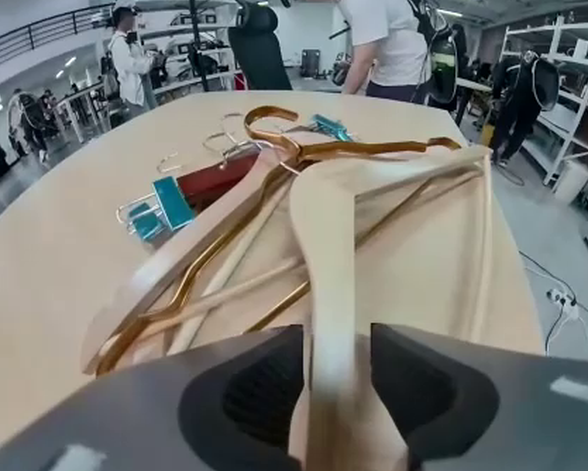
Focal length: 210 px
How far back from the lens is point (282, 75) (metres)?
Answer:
Estimated at 0.995m.
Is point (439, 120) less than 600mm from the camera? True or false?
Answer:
true
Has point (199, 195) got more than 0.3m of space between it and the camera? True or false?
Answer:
false
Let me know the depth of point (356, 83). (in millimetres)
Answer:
Roughly 782mm from the viewpoint.
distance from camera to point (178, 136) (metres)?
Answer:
Maybe 0.405m.
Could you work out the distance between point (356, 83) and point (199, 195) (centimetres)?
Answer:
Somewhere around 93.1cm.
